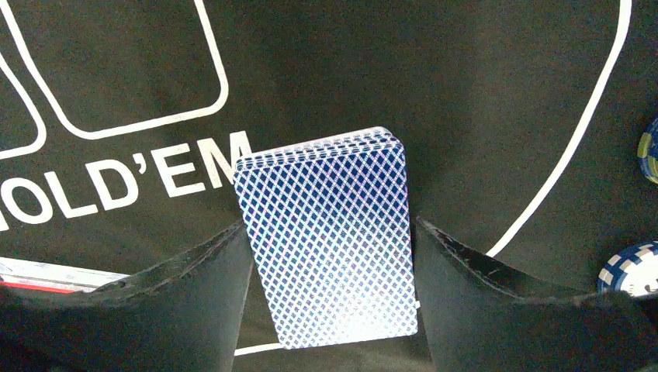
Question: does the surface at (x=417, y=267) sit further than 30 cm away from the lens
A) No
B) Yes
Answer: A

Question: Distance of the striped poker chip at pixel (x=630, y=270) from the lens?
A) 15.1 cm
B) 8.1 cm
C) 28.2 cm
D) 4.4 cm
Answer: A

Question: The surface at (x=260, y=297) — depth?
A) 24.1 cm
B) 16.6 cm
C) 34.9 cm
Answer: B

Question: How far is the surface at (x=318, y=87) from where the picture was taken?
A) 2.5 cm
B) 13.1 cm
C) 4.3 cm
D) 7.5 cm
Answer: B

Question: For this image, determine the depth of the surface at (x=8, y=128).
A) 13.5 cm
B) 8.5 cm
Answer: A

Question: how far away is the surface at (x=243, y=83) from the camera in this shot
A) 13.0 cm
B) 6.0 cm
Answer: A

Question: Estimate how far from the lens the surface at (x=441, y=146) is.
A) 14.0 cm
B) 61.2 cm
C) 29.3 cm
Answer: A

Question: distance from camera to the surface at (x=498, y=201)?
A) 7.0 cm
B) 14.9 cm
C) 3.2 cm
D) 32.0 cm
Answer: B

